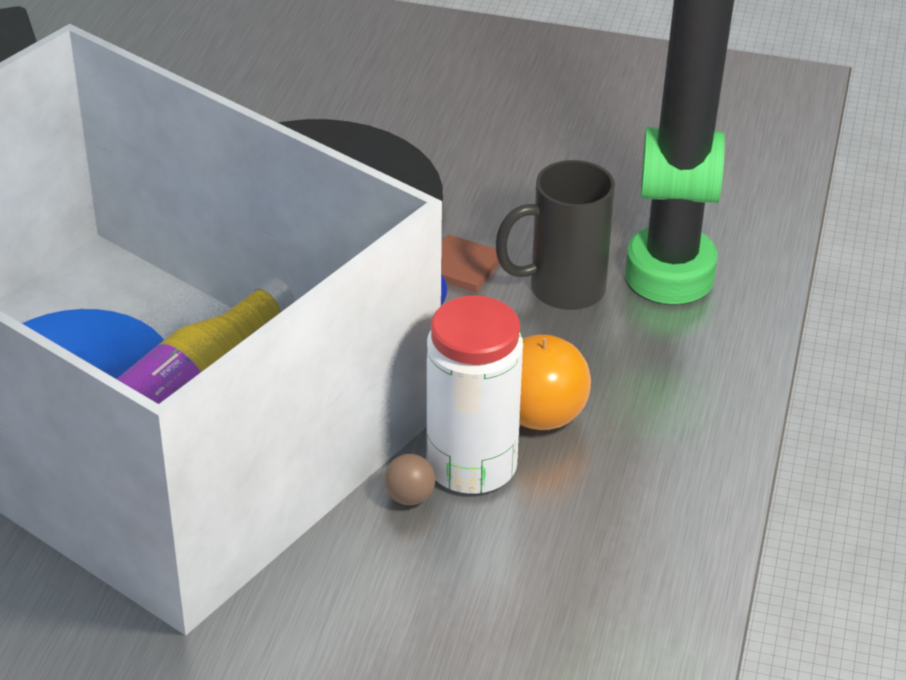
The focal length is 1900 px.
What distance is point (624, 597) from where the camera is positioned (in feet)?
4.673

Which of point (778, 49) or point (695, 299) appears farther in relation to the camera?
point (778, 49)

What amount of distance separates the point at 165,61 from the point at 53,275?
0.361m

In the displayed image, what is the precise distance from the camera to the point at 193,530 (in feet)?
4.398

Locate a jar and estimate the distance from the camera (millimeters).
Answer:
(473, 394), 1427 millimeters

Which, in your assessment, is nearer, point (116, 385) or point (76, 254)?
point (116, 385)

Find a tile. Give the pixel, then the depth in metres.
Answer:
(466, 262), 1.714 metres

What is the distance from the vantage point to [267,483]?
4.577ft

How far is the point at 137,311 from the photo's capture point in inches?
65.48

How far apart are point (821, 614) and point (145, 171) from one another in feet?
3.412

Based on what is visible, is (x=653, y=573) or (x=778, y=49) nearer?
(x=653, y=573)

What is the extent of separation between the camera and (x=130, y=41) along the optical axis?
200.0 centimetres

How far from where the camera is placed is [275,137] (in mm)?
1502

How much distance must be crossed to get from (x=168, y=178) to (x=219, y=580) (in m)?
0.395

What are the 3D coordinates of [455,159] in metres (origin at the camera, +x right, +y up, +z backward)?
(0.003, 0.175, -1.846)

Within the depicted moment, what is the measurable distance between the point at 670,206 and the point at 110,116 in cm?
48.6

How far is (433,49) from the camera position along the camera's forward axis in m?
1.995

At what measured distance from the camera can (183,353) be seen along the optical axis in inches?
57.37

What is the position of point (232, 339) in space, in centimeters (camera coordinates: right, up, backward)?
(-17.2, 0.0, -148.6)
